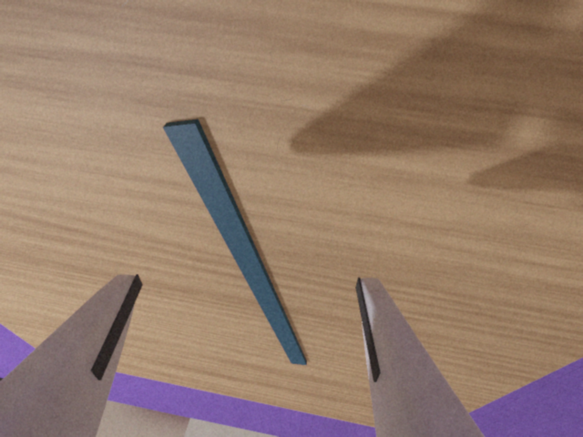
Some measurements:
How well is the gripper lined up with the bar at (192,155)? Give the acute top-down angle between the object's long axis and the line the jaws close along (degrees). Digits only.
76

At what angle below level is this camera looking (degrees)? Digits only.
42

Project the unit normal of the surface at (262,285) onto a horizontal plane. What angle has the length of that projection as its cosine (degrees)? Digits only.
90

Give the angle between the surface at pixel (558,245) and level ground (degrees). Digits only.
0

